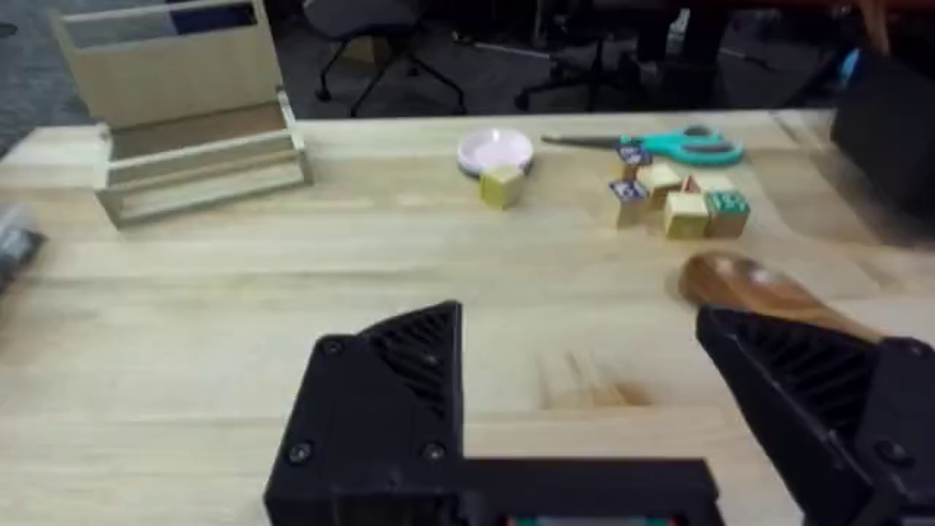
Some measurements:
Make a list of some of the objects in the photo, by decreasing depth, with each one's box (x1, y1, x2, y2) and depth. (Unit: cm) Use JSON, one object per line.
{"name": "pink bowl", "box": [457, 129, 533, 177], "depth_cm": 58.1}
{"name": "wooden box", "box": [50, 0, 311, 228], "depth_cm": 57.4}
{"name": "teal scissors", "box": [542, 126, 744, 165], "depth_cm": 57.2}
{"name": "wooden block", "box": [621, 162, 641, 181], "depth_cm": 51.7}
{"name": "wooden block", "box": [479, 165, 524, 209], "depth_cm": 49.4}
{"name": "wooden block", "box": [637, 164, 682, 209], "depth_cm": 48.8}
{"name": "wooden block", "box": [682, 174, 736, 194], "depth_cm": 48.4}
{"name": "wooden block", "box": [606, 180, 649, 228], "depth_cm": 46.8}
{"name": "wooden block", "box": [663, 191, 709, 240], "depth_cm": 45.4}
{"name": "wooden block", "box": [706, 191, 751, 238], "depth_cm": 45.3}
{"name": "wooden spoon", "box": [679, 251, 884, 343], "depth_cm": 39.8}

